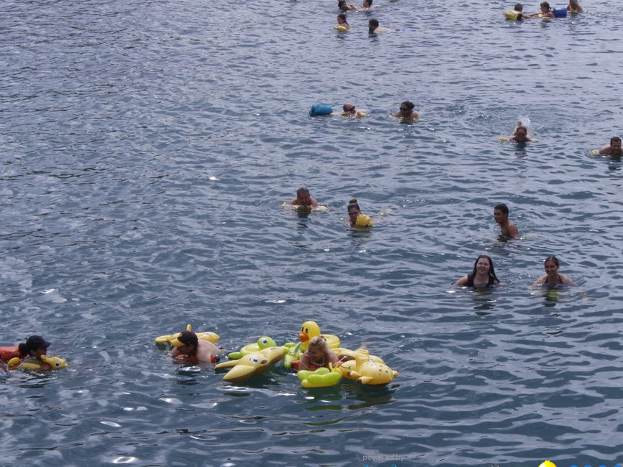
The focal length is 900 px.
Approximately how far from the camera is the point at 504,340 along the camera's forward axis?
16942 millimetres

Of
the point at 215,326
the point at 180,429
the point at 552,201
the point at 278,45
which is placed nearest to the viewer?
the point at 180,429

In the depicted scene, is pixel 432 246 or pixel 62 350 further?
pixel 432 246

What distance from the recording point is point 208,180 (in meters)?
24.5

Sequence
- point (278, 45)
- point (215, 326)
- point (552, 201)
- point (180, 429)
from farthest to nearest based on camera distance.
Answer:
point (278, 45) → point (552, 201) → point (215, 326) → point (180, 429)

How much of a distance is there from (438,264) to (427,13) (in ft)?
77.9

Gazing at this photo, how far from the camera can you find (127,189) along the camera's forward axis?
24.1m

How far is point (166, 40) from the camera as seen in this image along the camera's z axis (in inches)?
1477

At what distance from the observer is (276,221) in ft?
72.8

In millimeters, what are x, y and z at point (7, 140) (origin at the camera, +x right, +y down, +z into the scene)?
(-9209, -2810, 27296)

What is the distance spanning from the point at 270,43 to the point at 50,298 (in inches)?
807

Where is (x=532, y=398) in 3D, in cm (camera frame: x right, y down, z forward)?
(371, 278, 1519)

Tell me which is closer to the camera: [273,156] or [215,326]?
[215,326]

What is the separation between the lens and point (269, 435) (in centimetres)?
1463

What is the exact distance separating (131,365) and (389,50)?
72.9 feet

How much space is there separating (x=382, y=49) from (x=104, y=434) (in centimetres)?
2433

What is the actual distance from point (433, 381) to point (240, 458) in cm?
379

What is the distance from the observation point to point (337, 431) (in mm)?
14635

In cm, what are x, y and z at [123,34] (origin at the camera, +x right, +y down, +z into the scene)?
(-800, -847, 3836)

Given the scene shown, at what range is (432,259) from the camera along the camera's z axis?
20.1 metres

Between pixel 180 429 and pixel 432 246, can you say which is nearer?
pixel 180 429

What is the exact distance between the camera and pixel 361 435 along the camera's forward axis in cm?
1448

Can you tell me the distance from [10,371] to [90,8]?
1166 inches
